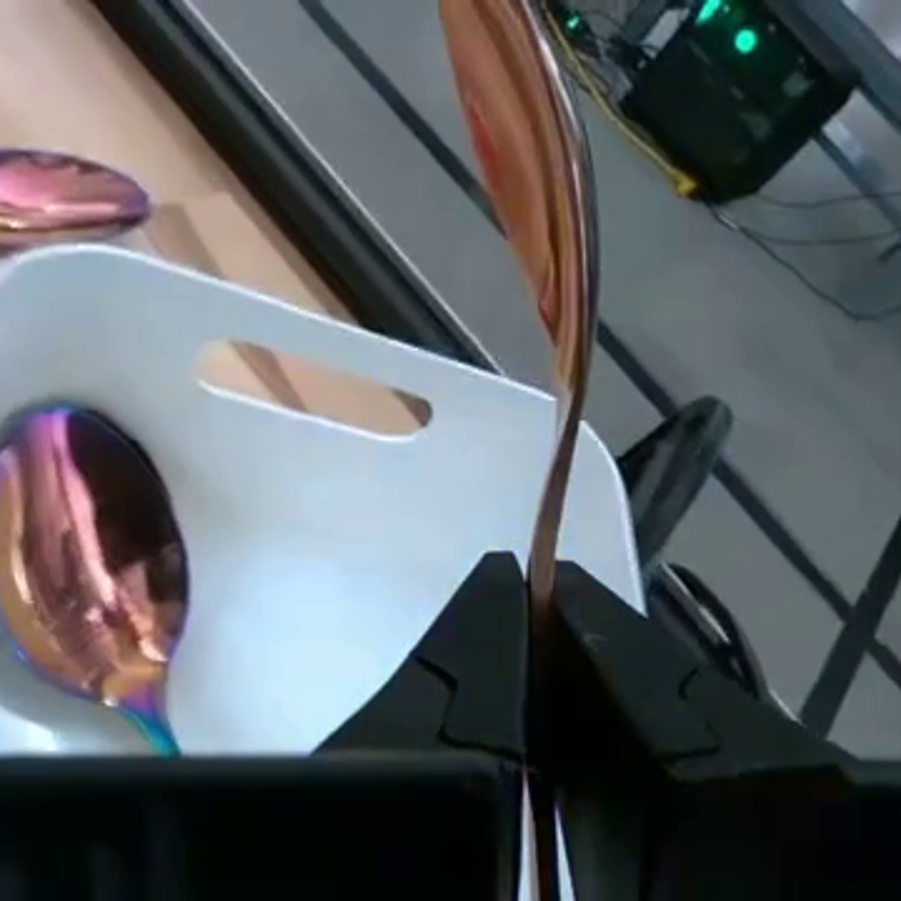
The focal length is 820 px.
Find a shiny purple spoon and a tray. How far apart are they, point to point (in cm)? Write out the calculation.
Shiny purple spoon: pixel (88, 556), depth: about 16.4 cm
Tray: pixel (384, 576), depth: about 23.6 cm
Gap across the image: about 5.5 cm
Depth gap = 23.6 - 16.4 = 7.2 cm
Total distance = sqrt(gap across the image^2 + depth gap^2) = sqrt(5.5^2 + 7.2^2) = 9.1 cm
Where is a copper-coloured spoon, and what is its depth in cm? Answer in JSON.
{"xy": [524, 226], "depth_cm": 10.0}
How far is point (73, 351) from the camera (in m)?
0.16
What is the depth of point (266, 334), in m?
0.17
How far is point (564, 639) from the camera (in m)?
0.08
